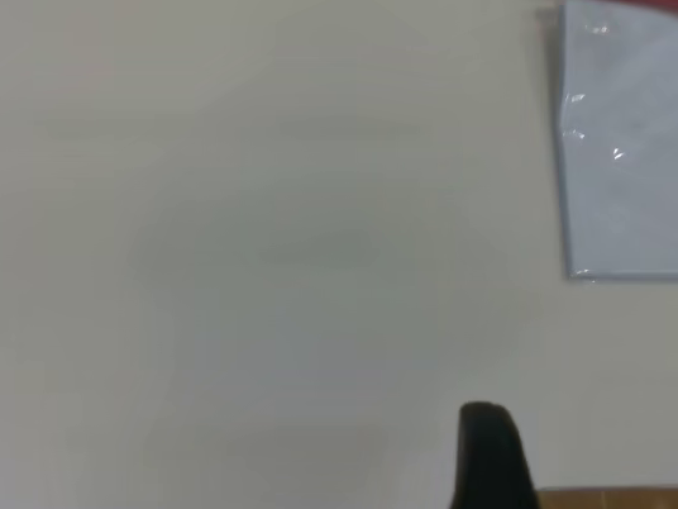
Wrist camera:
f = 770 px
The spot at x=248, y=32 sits 558mm from the camera.
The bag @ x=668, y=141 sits 531mm from the camera.
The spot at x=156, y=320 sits 480mm from the camera.
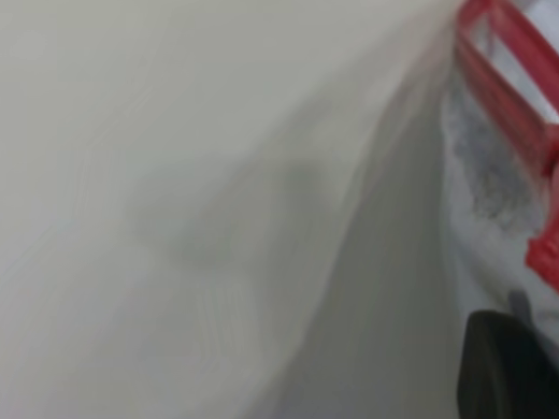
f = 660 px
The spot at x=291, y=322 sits 164mm from the camera.
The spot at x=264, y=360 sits 158mm from the camera.
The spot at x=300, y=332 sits 163mm from the camera.
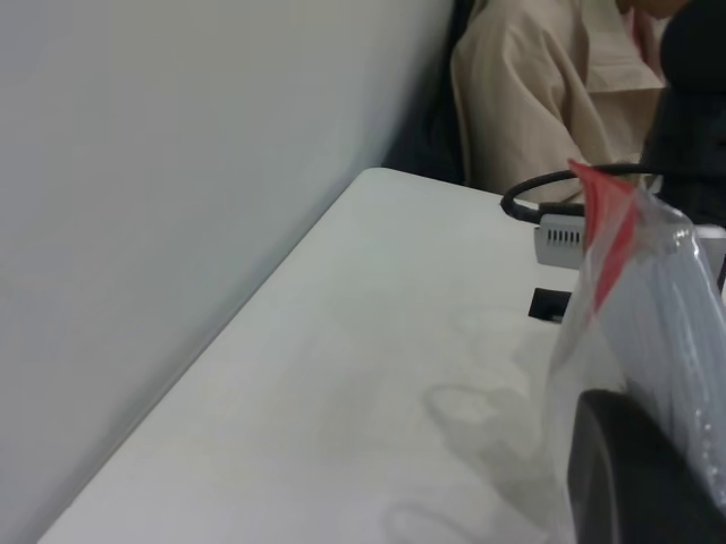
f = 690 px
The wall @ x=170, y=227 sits 415mm from the camera.
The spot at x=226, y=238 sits 486mm from the camera.
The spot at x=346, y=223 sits 628mm from the camera.
